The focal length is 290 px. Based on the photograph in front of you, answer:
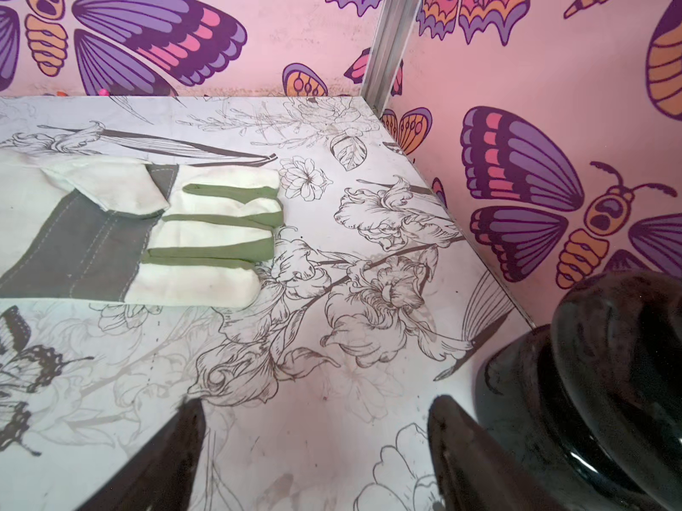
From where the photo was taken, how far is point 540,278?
0.976 ft

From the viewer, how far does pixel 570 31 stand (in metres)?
0.253

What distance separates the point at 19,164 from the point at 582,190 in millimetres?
487

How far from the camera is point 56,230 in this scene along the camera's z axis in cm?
19.5

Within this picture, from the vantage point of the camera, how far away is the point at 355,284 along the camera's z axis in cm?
24.1

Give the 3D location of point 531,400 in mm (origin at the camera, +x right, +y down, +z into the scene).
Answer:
(109, 78, 176)

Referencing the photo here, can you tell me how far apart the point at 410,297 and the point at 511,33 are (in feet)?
0.873

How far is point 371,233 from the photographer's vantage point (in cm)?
28.1

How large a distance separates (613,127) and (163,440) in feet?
1.125

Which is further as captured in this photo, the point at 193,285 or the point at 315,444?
the point at 193,285

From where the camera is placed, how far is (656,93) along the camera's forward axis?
218 millimetres

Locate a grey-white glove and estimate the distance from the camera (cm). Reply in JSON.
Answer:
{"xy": [72, 230], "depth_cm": 19.8}

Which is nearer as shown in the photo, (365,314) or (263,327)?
(263,327)

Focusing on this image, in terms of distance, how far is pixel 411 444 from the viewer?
0.598 ft

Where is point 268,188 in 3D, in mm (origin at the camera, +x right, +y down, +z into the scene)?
(-70, -60, 268)

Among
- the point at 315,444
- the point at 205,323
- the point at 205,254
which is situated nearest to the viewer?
the point at 315,444

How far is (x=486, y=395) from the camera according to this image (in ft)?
0.673

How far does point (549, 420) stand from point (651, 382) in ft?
0.164
